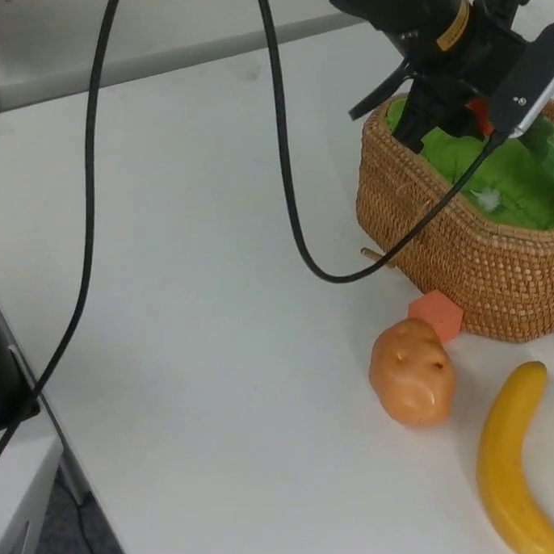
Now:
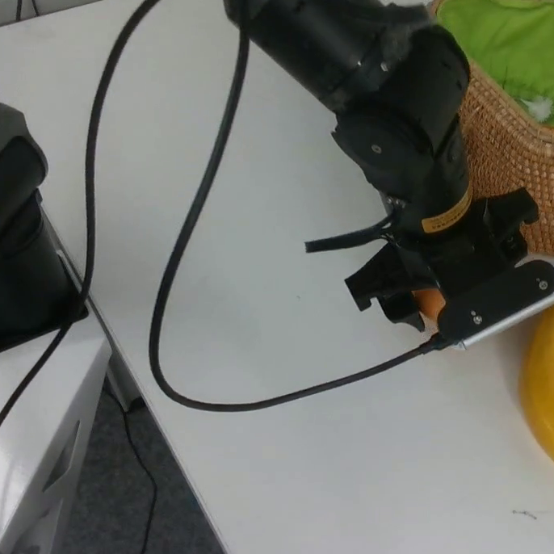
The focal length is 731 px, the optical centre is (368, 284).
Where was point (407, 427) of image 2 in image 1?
[365, 520]
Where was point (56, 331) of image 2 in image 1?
[3, 430]
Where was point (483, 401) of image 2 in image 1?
[441, 491]
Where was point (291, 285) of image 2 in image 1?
[248, 376]
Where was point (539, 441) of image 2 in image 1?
[497, 530]
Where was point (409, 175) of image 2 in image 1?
moved
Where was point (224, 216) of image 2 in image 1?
[182, 308]
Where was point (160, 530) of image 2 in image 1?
out of view
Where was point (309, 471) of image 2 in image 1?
out of view
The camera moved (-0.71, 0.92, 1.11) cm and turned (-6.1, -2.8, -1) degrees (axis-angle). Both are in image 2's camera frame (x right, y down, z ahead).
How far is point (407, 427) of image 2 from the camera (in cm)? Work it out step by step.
In image 1: (365, 520)
Lens distortion: small
Corrected for the turn = (365, 520) rotated by (6.1, 2.8, 1) degrees = (397, 437)
Shift in x = 397 − 407 = -10 px
Pixels from centre = 397 − 368 = 29 px
Depth = (focal length × move right − pixels from centre × move ahead) / shift = (731 × (-0.71) − 29 × 1.11) / (-10) = (-519.01 − 32.19) / (-10) = -551.2 / (-10) = 55.1 cm
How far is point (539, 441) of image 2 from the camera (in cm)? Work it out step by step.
In image 1: (497, 530)
Lens distortion: small
Corrected for the turn = (497, 530) rotated by (6.1, 2.8, 1) degrees = (526, 450)
Shift in x = 526 − 539 = -13 px
Pixels from centre = 526 − 368 = 158 px
Depth = (focal length × move right − pixels from centre × move ahead) / shift = (731 × (-0.71) − 158 × 1.11) / (-13) = (-519.01 − 175.38) / (-13) = -694.39 / (-13) = 53.4 cm
